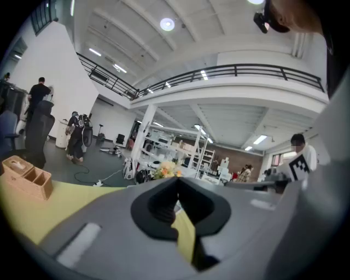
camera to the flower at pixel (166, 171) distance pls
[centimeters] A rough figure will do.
It's roughly 50 cm from the lens.
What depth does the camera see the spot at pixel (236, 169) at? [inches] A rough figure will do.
The depth is 205 in.
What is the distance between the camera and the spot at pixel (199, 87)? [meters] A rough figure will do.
I'd estimate 1.78 m.
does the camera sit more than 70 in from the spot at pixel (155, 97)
yes
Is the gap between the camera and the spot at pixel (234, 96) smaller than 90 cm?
no
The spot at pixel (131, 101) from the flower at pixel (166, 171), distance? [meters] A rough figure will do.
My estimate is 4.65 m.
